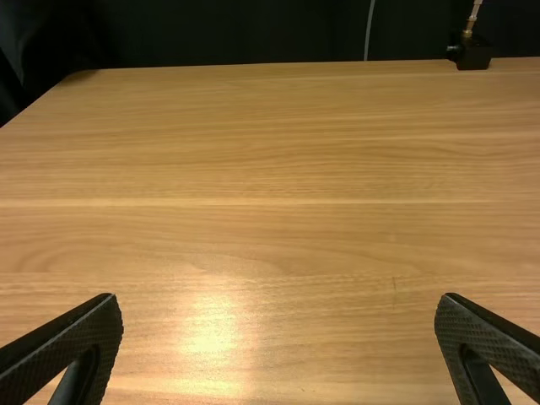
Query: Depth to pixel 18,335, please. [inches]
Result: 8.9
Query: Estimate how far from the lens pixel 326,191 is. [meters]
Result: 0.321
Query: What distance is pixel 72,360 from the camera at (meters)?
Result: 0.062
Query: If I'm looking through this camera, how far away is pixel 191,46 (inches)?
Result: 23.6
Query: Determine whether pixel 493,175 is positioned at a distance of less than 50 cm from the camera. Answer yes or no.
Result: Yes
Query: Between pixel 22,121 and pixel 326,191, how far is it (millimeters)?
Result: 443
